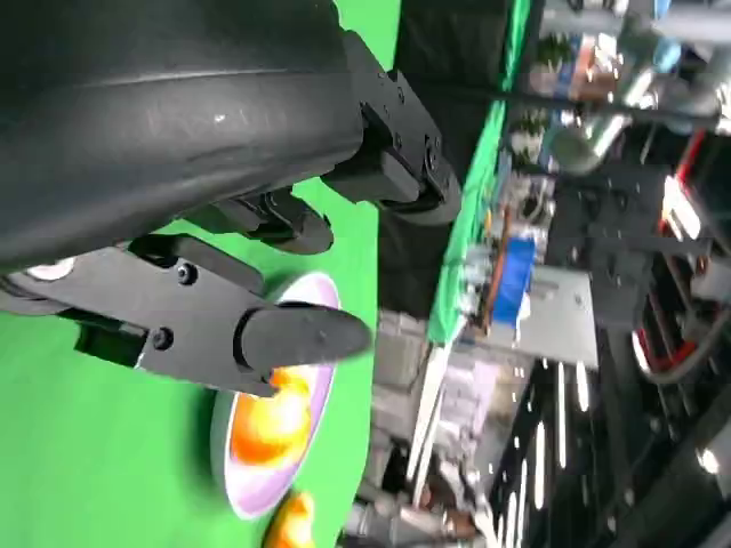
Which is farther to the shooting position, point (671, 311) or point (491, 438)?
point (491, 438)

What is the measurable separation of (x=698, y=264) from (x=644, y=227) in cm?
282.1

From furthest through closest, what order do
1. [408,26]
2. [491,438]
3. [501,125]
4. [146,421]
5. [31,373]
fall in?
[491,438]
[501,125]
[408,26]
[146,421]
[31,373]

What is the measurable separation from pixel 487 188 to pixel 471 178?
221 millimetres

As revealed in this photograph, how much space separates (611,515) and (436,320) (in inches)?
176.00

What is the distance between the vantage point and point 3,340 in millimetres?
155

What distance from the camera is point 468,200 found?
1.035m

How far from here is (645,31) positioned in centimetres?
130.9

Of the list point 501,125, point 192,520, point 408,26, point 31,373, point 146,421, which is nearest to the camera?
point 31,373

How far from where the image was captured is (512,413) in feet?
20.085

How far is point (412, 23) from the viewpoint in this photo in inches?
34.20

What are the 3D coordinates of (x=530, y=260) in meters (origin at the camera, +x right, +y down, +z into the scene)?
(0.416, -0.039, 1.179)

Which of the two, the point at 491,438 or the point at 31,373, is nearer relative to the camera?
the point at 31,373

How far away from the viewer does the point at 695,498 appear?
3411 millimetres

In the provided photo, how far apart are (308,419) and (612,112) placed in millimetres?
774

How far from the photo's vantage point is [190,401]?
27.2cm

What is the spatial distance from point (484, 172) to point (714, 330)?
4122mm

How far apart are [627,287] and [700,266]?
2.646 m

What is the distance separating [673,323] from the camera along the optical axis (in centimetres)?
500.5

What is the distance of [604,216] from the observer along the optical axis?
7.628 feet

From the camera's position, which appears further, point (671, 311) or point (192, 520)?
point (671, 311)

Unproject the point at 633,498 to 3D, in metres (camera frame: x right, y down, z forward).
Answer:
(2.442, 2.090, 4.151)

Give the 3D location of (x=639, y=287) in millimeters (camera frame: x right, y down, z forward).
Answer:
(1326, 57, 2215)
